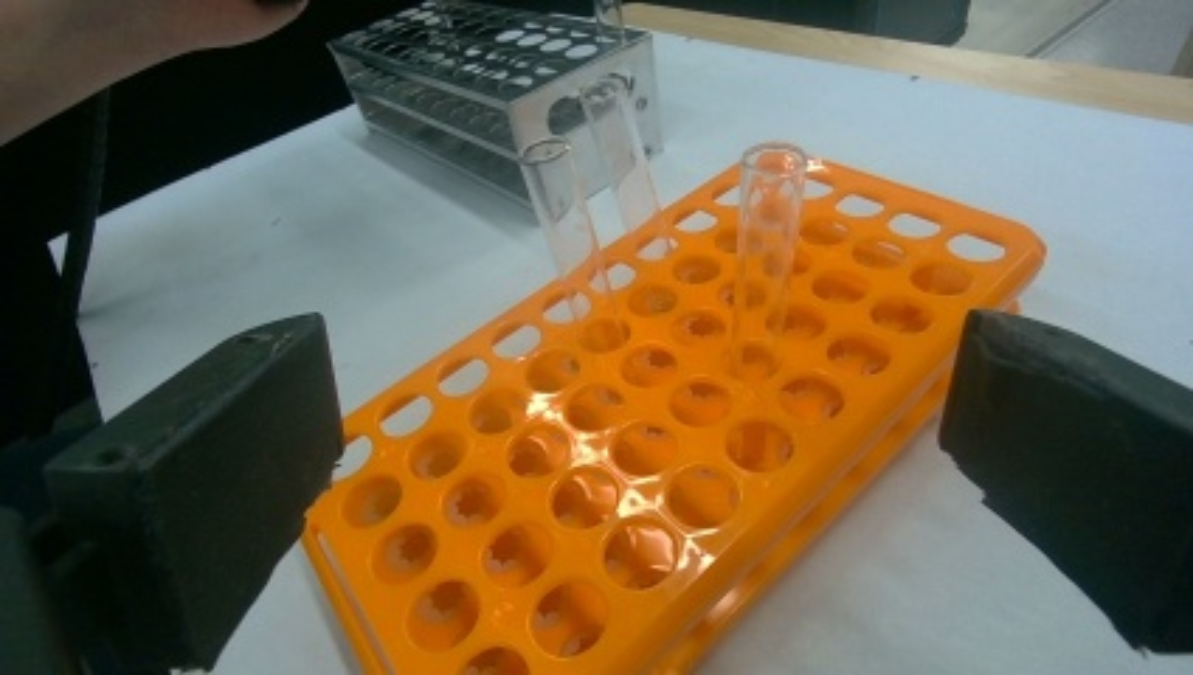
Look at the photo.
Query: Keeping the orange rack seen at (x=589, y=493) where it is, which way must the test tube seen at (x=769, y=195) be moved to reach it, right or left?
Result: left
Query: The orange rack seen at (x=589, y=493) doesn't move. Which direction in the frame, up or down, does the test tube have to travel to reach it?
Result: down
